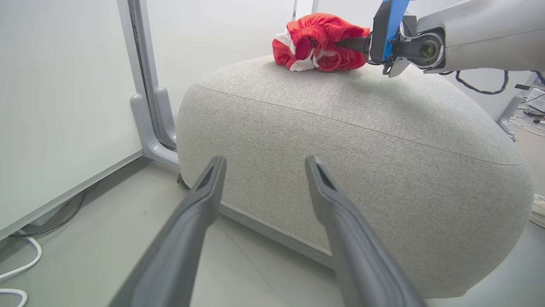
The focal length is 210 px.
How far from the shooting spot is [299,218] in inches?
13.47

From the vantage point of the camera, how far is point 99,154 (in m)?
0.510

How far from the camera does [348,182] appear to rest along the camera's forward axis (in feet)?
0.903

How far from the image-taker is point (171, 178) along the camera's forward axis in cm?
64.7

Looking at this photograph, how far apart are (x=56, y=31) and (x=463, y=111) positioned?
2.307 feet

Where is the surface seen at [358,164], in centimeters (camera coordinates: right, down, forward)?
(11.0, 2.2, 26.6)

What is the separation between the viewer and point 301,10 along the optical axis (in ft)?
3.713

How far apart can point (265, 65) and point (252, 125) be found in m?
0.151

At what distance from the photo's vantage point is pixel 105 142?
0.517 m

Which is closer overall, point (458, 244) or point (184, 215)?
point (184, 215)

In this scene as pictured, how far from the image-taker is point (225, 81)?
365mm

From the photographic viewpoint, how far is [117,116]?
526mm

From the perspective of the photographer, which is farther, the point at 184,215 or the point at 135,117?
the point at 135,117

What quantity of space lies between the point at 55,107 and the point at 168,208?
33.0cm

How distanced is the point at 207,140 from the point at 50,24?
1.189 feet

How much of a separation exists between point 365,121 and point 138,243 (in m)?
0.532

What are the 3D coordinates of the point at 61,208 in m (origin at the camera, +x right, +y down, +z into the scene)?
(-0.539, 0.156, 0.503)

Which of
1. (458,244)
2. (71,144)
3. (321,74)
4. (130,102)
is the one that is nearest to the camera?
(458,244)

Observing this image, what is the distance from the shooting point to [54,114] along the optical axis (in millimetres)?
401

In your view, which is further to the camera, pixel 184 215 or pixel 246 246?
pixel 246 246

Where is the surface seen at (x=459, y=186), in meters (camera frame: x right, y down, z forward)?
(0.212, 0.045, 0.228)

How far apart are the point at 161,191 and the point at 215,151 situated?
0.346 m

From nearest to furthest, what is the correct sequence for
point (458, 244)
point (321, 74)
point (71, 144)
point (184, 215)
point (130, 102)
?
point (184, 215), point (458, 244), point (321, 74), point (71, 144), point (130, 102)
